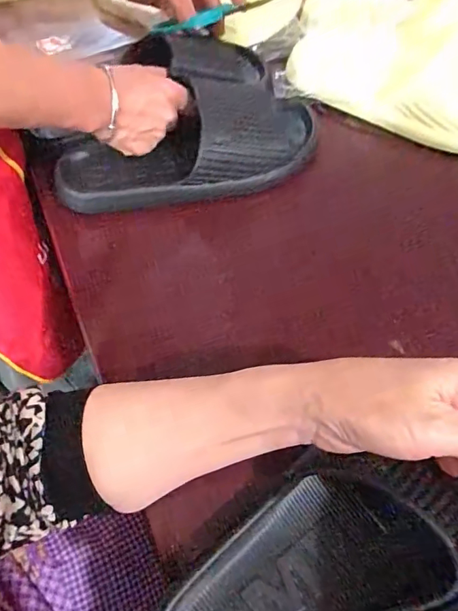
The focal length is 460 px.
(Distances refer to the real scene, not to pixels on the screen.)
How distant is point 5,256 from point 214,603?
376mm

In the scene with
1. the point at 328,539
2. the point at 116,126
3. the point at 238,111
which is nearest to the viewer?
the point at 328,539

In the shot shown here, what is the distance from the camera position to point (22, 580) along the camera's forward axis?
420mm

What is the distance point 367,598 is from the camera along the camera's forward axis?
28.1 centimetres

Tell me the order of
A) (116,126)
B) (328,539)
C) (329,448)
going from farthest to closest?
(116,126) → (328,539) → (329,448)

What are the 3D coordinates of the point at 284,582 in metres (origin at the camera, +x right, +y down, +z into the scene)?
(0.033, 0.176, 0.285)

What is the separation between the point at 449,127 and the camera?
504 mm

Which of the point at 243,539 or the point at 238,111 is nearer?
the point at 243,539

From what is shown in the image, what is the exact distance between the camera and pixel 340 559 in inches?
11.65

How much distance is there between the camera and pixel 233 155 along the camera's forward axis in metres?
0.448

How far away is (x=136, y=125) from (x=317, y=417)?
1.036ft

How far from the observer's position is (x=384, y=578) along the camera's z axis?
0.947 ft

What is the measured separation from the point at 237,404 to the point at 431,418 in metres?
0.099

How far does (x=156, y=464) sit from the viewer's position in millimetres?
282

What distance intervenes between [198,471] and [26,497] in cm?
11.3

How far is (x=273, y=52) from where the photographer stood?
587 millimetres

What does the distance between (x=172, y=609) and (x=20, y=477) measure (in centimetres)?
12.6

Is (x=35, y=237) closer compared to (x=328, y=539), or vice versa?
(x=328, y=539)

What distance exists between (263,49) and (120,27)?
205mm

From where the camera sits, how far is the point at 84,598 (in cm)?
45.7

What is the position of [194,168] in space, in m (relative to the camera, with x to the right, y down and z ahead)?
(-0.036, -0.126, 0.446)

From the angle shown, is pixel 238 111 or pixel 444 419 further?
pixel 238 111

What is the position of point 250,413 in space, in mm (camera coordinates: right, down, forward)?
(10, 65, 270)
